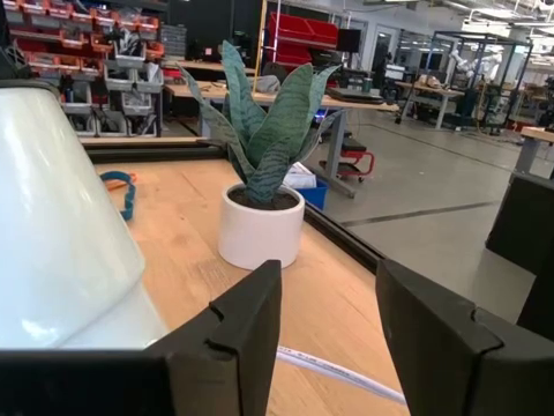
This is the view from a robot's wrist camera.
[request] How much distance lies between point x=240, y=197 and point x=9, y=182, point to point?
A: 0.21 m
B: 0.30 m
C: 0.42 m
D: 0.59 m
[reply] B
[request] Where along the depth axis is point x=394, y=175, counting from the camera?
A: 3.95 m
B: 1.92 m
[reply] A
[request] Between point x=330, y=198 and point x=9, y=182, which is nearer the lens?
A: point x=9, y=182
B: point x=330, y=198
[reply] A
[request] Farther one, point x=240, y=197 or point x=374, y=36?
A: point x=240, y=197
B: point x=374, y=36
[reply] B
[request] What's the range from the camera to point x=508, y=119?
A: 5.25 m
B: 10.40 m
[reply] A
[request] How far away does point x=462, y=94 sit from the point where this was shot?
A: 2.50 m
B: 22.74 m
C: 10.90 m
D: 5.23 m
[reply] D
